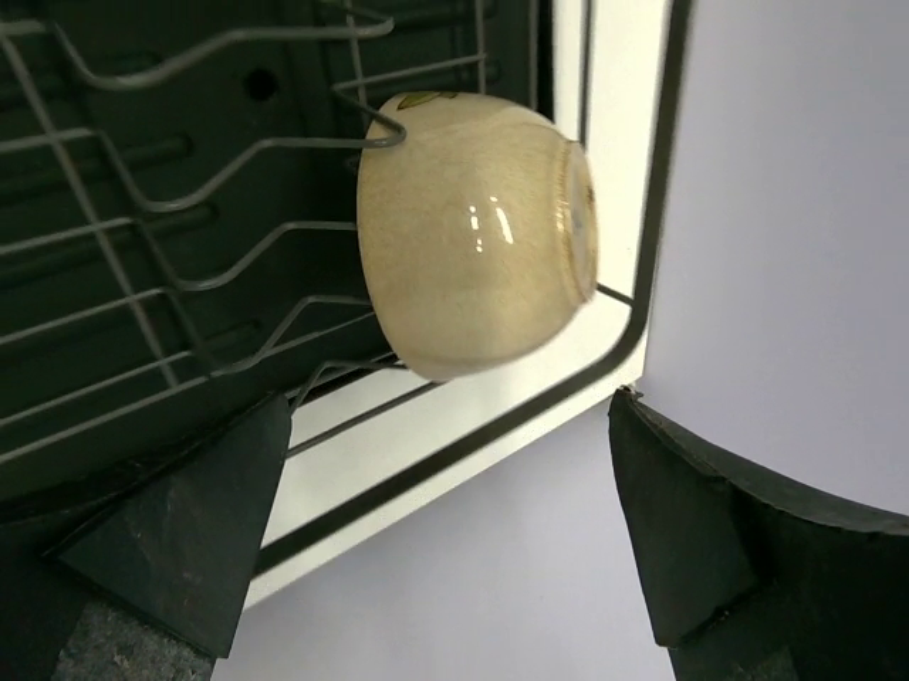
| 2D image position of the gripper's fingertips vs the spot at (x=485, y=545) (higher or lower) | higher |
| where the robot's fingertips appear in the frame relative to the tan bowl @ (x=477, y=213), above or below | below |
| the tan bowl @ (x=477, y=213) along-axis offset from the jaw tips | 6.0 centimetres |
